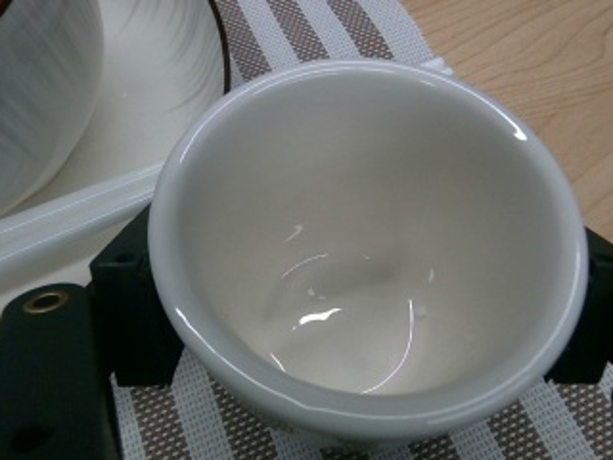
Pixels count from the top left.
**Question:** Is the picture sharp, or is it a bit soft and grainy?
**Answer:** A bit soft and grainy

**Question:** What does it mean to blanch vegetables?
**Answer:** Boil briefly, then cool in ice water

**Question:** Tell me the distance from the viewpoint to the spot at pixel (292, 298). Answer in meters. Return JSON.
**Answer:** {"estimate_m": 0.125}

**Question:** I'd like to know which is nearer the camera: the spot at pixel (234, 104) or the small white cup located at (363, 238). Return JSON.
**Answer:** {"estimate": "spot at pixel (234, 104)"}

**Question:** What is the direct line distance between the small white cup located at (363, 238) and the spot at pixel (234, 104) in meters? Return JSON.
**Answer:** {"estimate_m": 0.056}

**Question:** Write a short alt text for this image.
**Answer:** An empty, glossy white cup seen from above between black gripper fingers.

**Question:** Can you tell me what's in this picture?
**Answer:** Dark gripper fingers are on either side of an empty white cup, with other pale dishes and a striped placemat on a wooden table around it.

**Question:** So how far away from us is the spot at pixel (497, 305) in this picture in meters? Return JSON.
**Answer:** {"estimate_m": 0.087}

